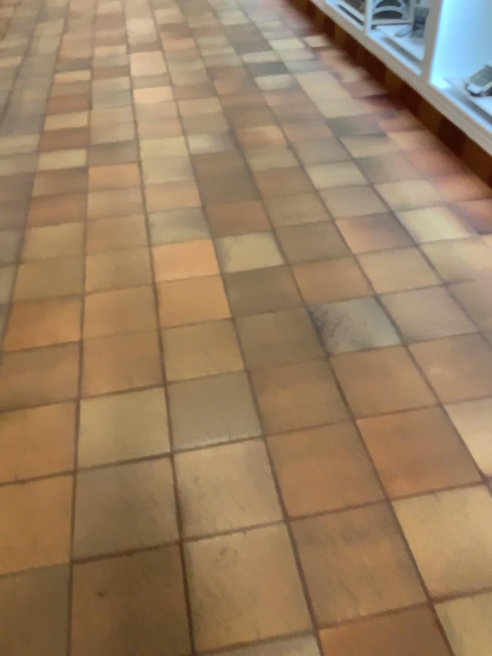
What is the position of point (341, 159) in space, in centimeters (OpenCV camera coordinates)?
(47, -79, 269)

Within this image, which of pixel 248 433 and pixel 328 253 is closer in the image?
pixel 248 433

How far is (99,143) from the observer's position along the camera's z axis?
116 inches

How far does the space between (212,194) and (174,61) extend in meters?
1.93

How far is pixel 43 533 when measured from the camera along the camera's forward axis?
4.33ft

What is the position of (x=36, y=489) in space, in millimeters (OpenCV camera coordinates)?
(-534, 430, 1409)

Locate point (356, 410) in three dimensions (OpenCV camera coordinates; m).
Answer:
(0.31, 0.25, 1.55)

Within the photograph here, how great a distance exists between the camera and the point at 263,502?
4.46ft

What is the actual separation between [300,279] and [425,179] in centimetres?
94

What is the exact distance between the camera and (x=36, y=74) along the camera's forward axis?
12.6 feet

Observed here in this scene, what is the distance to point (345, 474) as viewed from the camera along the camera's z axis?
4.60ft

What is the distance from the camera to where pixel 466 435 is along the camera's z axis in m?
1.48

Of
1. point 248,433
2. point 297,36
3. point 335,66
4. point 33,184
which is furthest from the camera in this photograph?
point 297,36

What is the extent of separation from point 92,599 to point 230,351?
800 mm

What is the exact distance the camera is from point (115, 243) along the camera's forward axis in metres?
2.22

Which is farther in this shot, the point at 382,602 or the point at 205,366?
the point at 205,366

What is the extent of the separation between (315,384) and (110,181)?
155cm

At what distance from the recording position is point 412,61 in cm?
302

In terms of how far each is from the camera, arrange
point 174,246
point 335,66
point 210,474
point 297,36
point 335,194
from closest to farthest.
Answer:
point 210,474, point 174,246, point 335,194, point 335,66, point 297,36

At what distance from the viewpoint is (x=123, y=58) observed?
3996 mm

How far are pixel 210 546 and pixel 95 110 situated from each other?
281 cm

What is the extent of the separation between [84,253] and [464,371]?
57.3 inches

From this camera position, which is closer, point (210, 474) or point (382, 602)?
point (382, 602)
